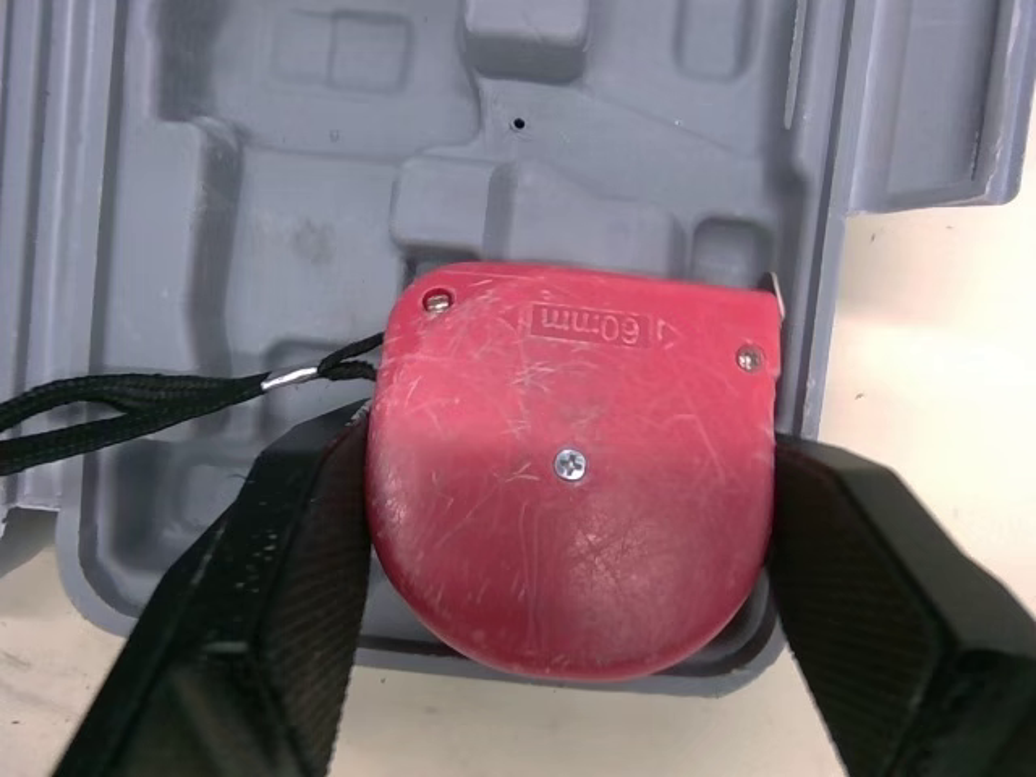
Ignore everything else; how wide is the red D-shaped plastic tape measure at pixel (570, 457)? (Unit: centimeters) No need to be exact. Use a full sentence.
For the red D-shaped plastic tape measure at pixel (570, 457), the width is 6 cm.

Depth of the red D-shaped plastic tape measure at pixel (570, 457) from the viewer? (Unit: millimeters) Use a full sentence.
The range from the camera to the red D-shaped plastic tape measure at pixel (570, 457) is 86 mm.

